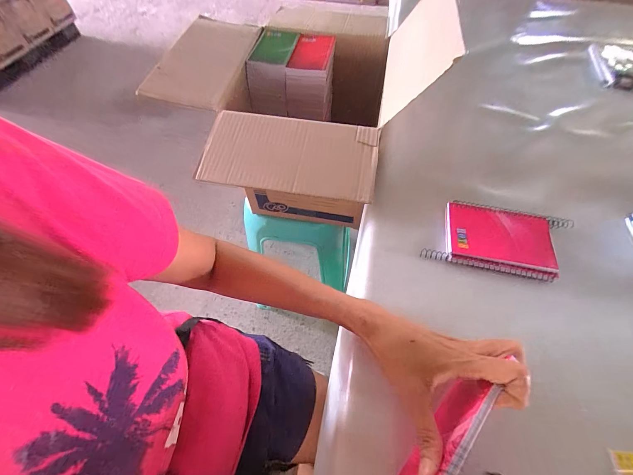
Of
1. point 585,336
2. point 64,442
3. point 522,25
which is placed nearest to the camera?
point 64,442

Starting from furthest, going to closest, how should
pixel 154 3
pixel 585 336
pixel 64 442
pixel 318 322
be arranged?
pixel 154 3
pixel 318 322
pixel 585 336
pixel 64 442

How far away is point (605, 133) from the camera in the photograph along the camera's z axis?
0.474 metres

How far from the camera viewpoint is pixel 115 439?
19.2 centimetres

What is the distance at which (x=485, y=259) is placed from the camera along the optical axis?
1.152ft

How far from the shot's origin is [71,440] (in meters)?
0.170

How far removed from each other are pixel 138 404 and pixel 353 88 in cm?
75.3

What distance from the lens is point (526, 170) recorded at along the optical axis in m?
0.443

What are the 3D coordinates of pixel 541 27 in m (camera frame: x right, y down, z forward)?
(0.542, -0.507, 0.676)

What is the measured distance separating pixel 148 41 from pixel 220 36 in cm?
202.2

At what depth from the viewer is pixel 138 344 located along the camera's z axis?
211mm

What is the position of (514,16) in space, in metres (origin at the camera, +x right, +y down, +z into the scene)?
(0.536, -0.596, 0.757)

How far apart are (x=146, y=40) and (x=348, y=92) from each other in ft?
6.979

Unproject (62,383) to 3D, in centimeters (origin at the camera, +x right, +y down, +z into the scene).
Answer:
(-14.8, 8.5, 16.3)

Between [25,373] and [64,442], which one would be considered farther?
[64,442]

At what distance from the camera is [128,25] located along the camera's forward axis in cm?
201.3

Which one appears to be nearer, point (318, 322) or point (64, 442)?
point (64, 442)

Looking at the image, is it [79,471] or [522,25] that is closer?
[79,471]

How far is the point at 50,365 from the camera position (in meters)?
0.156

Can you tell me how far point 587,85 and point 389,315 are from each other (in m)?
0.640

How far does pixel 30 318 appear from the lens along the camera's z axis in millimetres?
145

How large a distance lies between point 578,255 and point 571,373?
15.1 cm

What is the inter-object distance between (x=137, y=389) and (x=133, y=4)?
2762 millimetres
